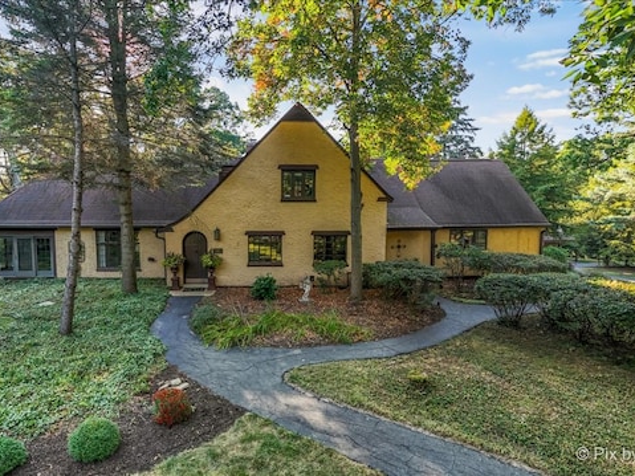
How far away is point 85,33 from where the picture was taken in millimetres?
8354

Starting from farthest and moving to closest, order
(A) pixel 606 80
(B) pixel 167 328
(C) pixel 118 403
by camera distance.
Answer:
(B) pixel 167 328, (A) pixel 606 80, (C) pixel 118 403

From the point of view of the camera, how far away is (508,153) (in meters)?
28.2

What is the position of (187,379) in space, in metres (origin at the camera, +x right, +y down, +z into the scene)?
(-2.44, 2.64, 6.06)

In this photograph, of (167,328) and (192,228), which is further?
(192,228)

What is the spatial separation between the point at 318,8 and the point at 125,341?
968 centimetres

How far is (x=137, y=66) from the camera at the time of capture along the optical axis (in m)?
10.0

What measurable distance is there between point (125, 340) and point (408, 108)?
9.35m

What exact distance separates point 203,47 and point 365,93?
4335mm

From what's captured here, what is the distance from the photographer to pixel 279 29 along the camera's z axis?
9.62 metres

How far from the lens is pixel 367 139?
1052 cm

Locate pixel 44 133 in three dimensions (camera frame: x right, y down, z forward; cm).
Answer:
(-782, -299, 897)

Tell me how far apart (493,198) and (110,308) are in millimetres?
17888

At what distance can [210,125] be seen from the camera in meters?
12.4

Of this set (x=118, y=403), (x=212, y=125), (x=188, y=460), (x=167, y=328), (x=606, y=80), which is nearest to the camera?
(x=188, y=460)

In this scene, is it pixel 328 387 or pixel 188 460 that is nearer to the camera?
pixel 188 460

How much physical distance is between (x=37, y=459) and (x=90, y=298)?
8.20 metres

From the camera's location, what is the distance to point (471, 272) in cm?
1608

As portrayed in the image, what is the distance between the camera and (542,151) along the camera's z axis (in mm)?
25266

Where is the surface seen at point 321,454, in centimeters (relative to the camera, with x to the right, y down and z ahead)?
(3, 269, 418)

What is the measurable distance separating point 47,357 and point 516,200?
783 inches

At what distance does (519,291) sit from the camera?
8961 mm
